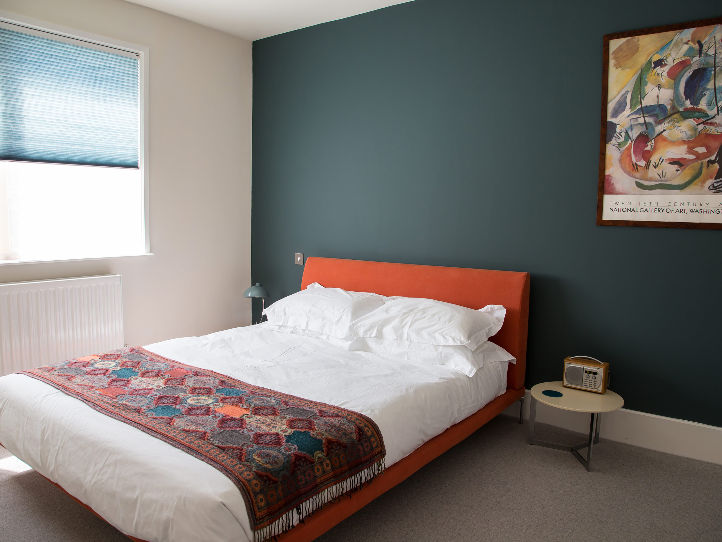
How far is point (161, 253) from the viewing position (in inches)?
159

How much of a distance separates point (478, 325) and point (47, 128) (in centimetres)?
305

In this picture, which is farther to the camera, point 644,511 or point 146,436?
point 644,511

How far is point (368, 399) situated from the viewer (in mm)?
2248

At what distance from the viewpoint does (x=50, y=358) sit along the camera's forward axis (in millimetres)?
3379

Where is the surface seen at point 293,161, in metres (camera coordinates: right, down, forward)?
(-0.58, -0.94, 4.37)

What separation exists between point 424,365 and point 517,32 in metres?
2.12

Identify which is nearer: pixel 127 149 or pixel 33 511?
pixel 33 511

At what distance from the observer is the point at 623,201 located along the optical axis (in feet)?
9.36

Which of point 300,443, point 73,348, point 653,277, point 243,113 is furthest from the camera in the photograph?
point 243,113

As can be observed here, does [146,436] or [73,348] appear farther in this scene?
[73,348]

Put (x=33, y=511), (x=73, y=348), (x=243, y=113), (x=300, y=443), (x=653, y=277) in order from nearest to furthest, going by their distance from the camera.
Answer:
(x=300, y=443) → (x=33, y=511) → (x=653, y=277) → (x=73, y=348) → (x=243, y=113)

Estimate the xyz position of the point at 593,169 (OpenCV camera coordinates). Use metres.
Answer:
(1.36, -0.59, 2.94)

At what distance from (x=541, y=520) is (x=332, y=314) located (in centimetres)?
166

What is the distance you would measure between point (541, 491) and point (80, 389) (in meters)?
2.20

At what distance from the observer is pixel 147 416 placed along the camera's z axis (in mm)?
2041

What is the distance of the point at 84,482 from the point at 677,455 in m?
2.91

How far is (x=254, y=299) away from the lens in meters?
4.78

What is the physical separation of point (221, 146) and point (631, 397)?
362 centimetres

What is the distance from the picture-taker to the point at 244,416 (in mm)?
2045

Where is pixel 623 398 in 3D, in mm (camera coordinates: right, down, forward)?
(1535, 742, 2945)

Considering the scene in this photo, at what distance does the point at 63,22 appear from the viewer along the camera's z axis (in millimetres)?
3356

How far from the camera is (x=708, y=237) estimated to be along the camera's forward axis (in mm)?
2644
